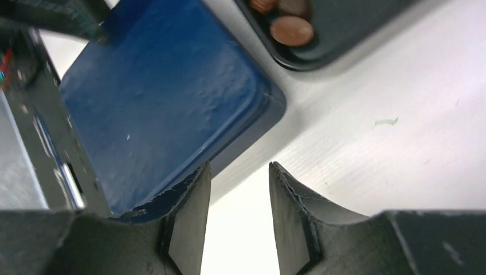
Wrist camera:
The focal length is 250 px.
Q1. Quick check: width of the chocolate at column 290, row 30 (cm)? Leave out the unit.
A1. 2.6

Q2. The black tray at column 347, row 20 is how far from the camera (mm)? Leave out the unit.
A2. 221

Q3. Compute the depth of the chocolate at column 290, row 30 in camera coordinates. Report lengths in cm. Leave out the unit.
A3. 22.2

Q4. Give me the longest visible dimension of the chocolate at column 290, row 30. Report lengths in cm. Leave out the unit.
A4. 3.8

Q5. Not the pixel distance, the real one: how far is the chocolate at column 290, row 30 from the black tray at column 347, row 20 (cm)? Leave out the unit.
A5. 5.1

